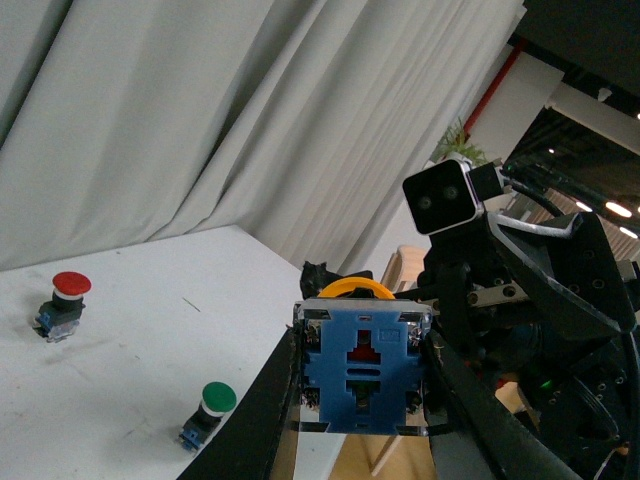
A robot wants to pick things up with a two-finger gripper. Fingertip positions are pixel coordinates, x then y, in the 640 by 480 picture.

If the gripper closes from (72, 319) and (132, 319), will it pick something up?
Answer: No

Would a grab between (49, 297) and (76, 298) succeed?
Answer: No

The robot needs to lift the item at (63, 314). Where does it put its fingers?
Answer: [[36, 301], [90, 301]]

